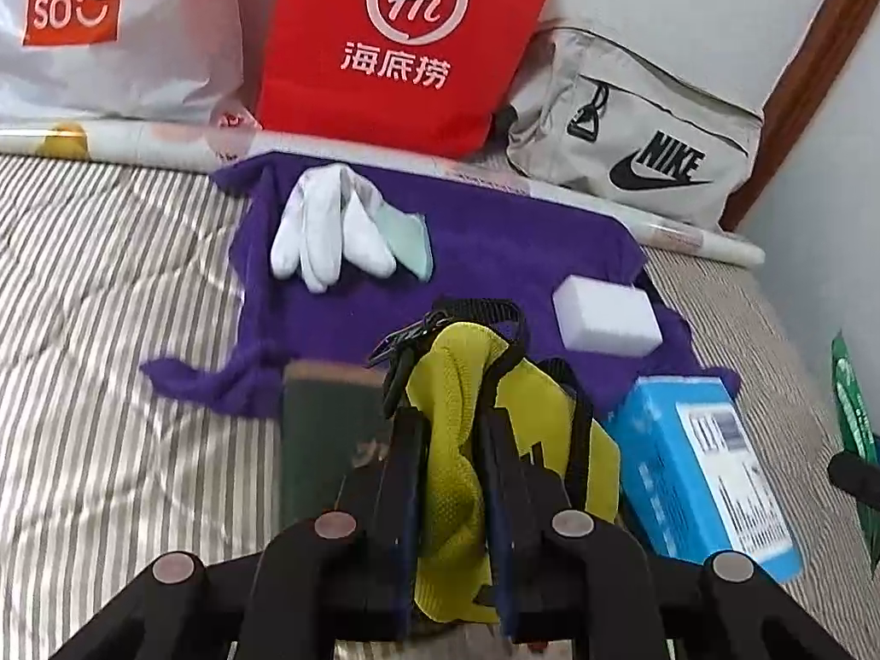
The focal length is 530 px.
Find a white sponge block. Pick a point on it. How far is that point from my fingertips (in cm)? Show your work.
Where the fingertips would meet: pixel (448, 426), depth ≈ 13.1 cm
White sponge block: pixel (606, 316), depth ≈ 38.0 cm
Forward = object depth − fingertip depth = 38.0 − 13.1 = 24.9 cm
Right of the fingertips ≈ 11.7 cm
Down from the fingertips ≈ -1.5 cm
Straight-line distance = √(forward² + right² + down²) = √(24.9² + 11.7² + (-1.5)²) = 27.6 cm
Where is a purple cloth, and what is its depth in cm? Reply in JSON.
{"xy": [457, 251], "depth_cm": 42.3}
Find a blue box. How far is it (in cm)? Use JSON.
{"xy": [704, 474], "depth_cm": 27.1}
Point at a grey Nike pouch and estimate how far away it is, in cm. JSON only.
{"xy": [636, 131], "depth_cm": 50.4}
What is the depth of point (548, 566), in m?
0.069
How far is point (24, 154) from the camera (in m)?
0.316
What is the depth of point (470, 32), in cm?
42.2
